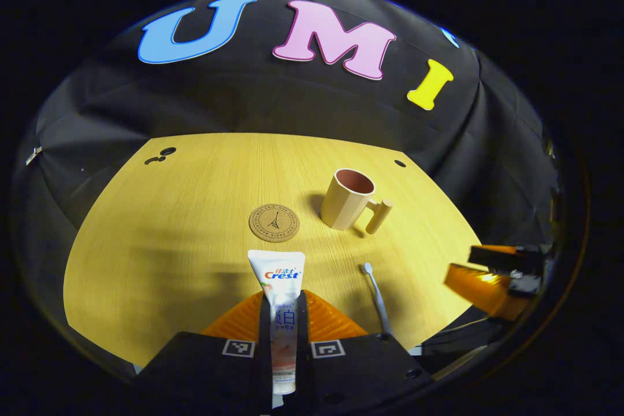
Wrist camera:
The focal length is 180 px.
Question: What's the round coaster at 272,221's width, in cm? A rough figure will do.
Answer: Approximately 9 centimetres

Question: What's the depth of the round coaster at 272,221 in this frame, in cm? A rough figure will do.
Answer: Approximately 34 centimetres

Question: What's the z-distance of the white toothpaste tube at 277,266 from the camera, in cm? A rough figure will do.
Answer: Approximately 12 centimetres

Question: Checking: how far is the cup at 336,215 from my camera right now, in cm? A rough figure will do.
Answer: Approximately 32 centimetres

